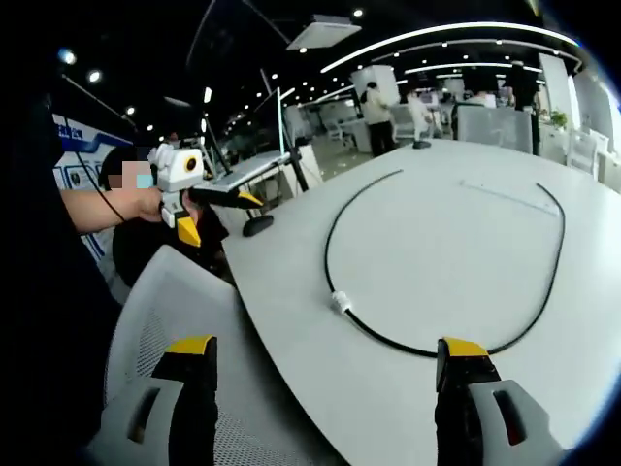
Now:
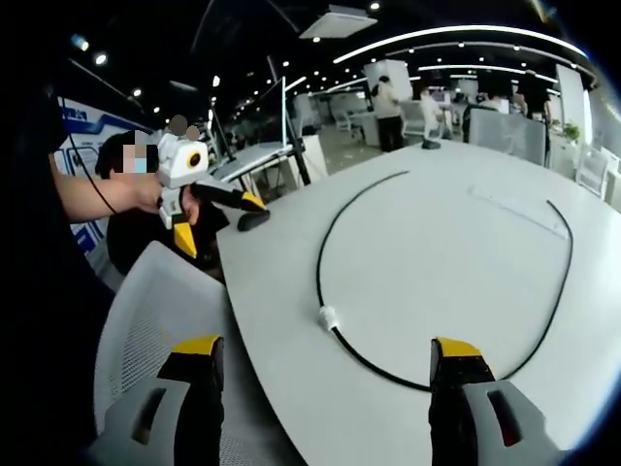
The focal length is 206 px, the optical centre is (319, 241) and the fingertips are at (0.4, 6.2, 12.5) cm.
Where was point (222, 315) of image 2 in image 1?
[236, 316]
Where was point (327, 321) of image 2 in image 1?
[340, 304]
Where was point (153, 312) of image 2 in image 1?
[167, 314]
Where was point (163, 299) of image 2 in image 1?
[177, 300]
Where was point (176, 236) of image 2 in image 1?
[179, 230]
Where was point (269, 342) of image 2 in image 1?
[285, 333]
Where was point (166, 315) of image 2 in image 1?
[181, 315]
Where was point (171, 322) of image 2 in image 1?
[186, 322]
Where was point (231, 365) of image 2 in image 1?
[250, 362]
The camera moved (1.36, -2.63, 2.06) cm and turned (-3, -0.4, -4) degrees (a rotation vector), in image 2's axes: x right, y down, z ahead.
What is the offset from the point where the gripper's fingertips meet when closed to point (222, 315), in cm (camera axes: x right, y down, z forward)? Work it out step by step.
Match in image 1: (236, 316)
Lens distortion: too large to triangulate
Depth by eye ≈ 31.5 cm
Right of the camera ≈ -17.1 cm
Down from the camera ≈ 13.0 cm
Offset = (right, down, depth) - fingertips = (-17.1, 13.0, 31.5) - (0.4, 6.2, 12.5) = (-17.5, 6.8, 19.0) cm
Between the fingers? no
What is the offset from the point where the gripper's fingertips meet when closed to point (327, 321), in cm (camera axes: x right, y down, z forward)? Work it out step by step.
Match in image 1: (340, 304)
Lens distortion: small
Corrected for the turn = (340, 304) rotated by (3, 0.4, 4) degrees = (337, 294)
Disparity in y = 294 - 321 = -27 px
Pixels from centre = 294 - 241 = 53 px
Depth = (focal length * move down - pixels from centre * move ahead) / disparity = (206 * (-2.63) - 53 * 2.06) / (-27) = (-541.78 - 109.18) / (-27) = -650.96 / (-27) = 24.1 cm
Right of the camera ≈ 1.0 cm
Down from the camera ≈ 9.9 cm
Offset = (right, down, depth) - fingertips = (1.0, 9.9, 24.1) - (0.4, 6.2, 12.5) = (0.6, 3.7, 11.6) cm
Between the fingers? no
